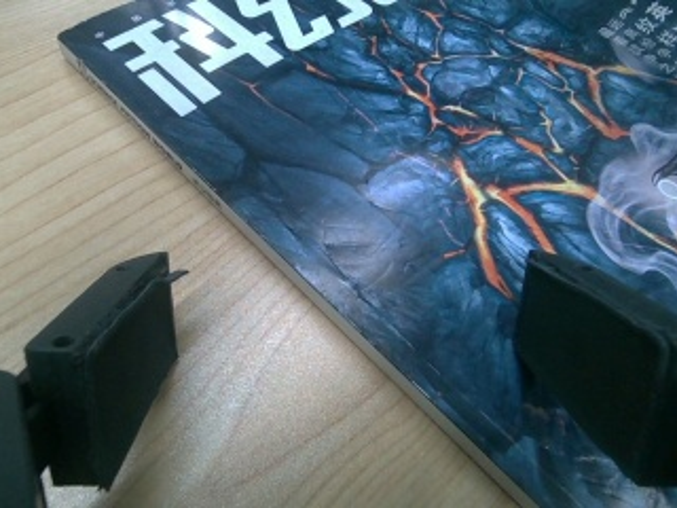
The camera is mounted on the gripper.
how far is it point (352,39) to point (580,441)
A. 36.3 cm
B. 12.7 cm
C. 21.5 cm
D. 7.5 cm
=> B
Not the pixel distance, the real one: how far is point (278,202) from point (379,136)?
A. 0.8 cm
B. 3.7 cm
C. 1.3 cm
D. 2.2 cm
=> B
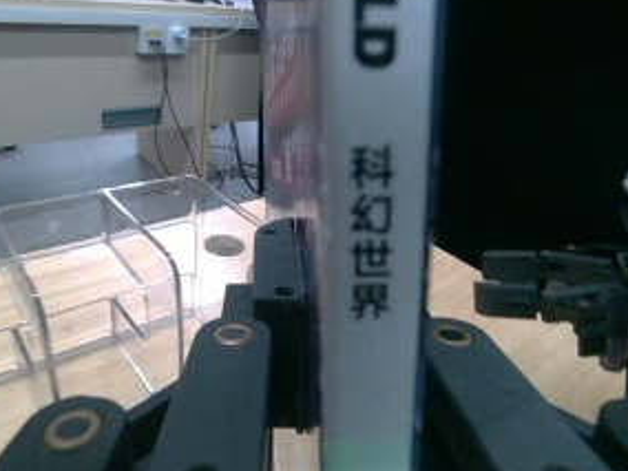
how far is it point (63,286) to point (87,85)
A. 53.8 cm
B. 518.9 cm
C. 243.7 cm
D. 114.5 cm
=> D
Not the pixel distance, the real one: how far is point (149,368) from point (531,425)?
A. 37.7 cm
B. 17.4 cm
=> A
